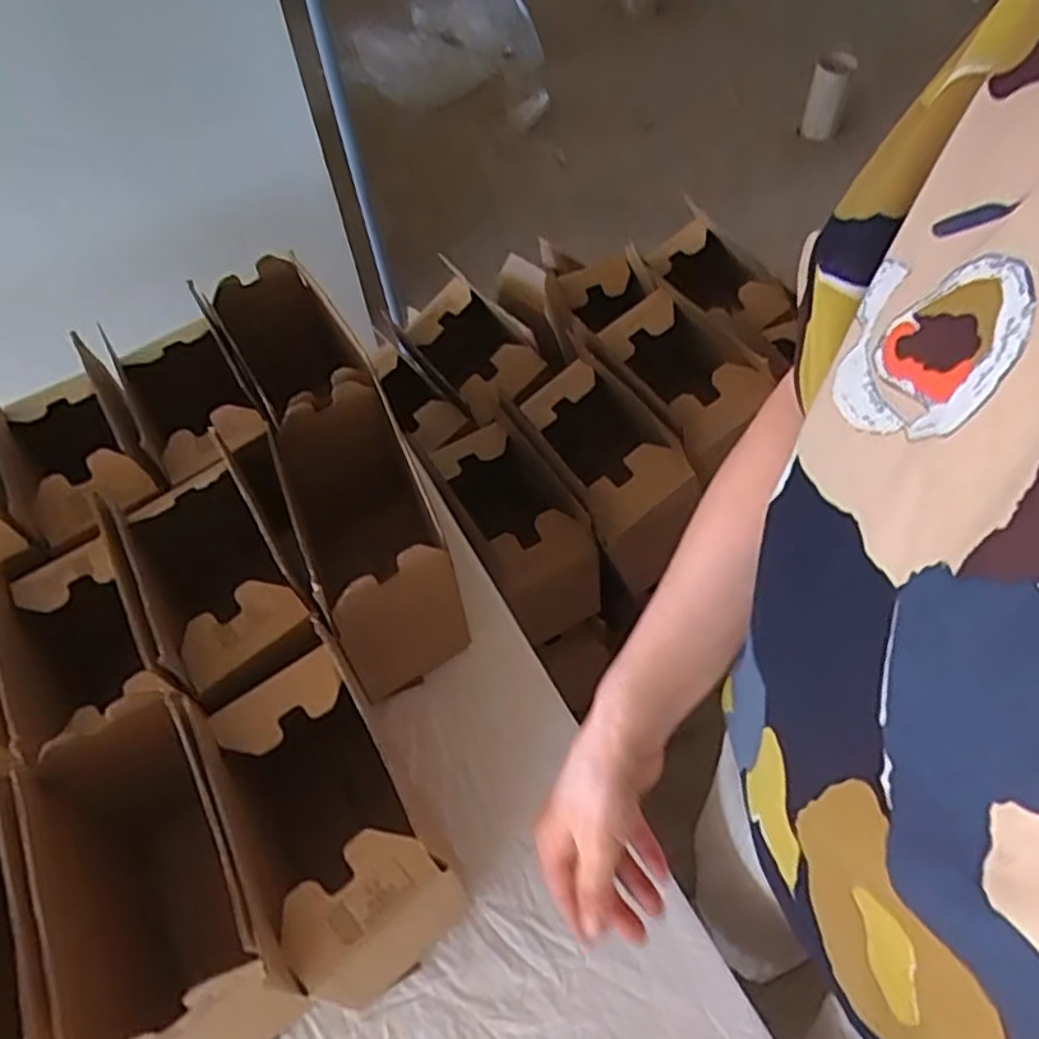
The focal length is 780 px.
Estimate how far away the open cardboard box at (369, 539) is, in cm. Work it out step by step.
Edges: (307, 397), (420, 682)
Physical span ≈ 27.6 cm
Span in the image = √((420 - 307)² + (682 - 397)²) = 307 px
Distance from the camera = focal length × physical span / span in the image = 780 × 27.6 / 307 = 70.1 cm
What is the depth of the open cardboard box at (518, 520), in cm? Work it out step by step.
Edges: (472, 429), (586, 621)
Physical span ≈ 27.6 cm
Span in the image = √((586 - 472)² + (621 - 429)²) = 223 px
Distance from the camera = focal length × physical span / span in the image = 780 × 27.6 / 223 = 96.5 cm
